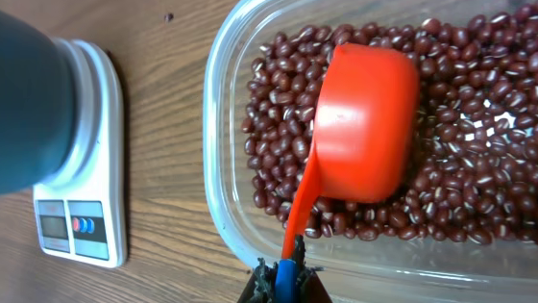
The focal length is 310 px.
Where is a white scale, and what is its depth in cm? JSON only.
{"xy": [80, 194], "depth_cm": 29.6}
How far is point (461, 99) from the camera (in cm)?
12.8
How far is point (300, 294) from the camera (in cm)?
7.4
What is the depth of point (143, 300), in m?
0.277
